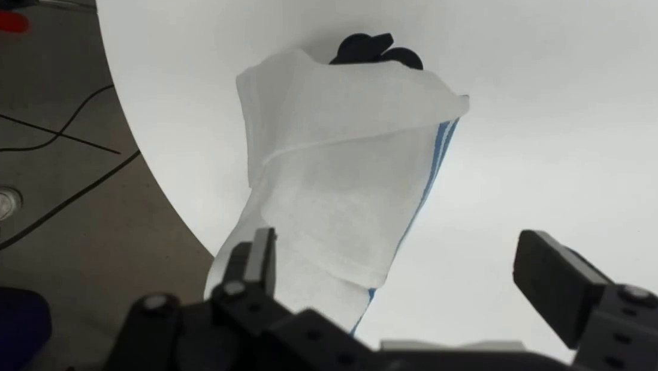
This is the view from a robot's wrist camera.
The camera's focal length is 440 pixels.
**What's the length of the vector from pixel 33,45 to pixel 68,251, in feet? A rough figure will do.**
2 feet

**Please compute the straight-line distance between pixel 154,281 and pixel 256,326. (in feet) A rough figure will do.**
5 feet

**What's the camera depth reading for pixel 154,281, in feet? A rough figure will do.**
4 feet

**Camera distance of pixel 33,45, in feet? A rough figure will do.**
4 feet

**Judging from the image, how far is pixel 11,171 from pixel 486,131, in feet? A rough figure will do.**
5 feet

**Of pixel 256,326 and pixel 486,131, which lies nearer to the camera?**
pixel 256,326

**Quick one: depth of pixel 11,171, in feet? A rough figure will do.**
4 feet

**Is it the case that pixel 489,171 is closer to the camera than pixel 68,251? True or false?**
true

